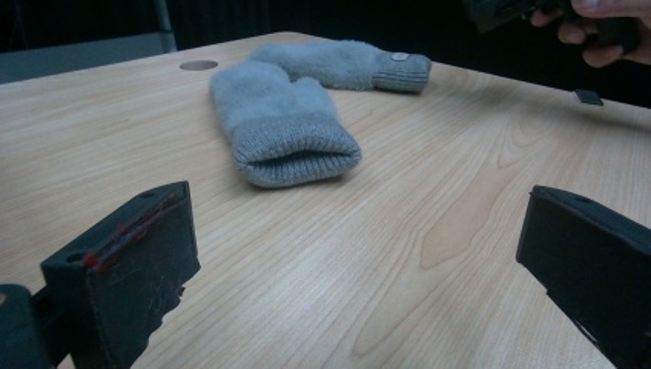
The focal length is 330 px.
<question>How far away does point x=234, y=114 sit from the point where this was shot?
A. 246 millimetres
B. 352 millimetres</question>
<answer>A</answer>
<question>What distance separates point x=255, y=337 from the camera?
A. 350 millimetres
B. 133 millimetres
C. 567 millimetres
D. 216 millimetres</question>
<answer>B</answer>
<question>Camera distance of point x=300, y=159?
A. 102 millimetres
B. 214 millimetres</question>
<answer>B</answer>
